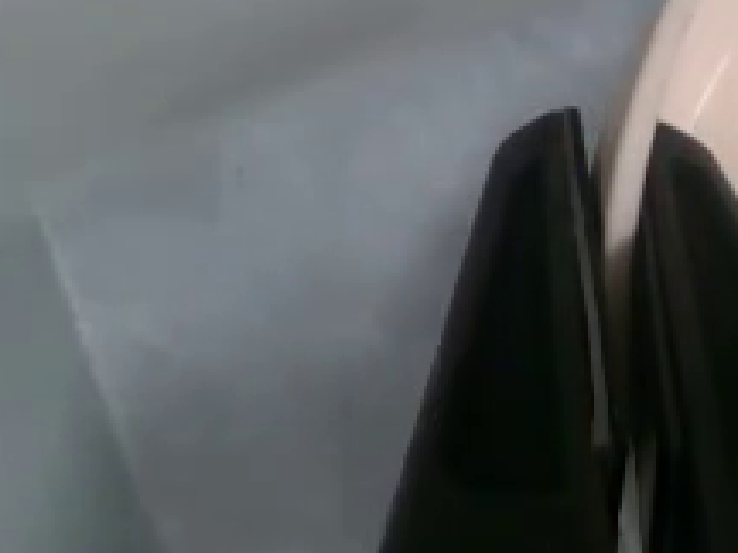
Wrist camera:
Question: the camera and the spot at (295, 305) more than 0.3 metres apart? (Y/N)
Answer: Y

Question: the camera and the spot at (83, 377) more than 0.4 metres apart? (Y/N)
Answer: Y

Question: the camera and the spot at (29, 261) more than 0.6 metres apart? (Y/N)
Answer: Y

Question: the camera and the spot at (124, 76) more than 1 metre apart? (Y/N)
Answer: N

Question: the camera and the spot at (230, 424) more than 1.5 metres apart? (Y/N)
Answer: N

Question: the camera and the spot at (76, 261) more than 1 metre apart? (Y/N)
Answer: N

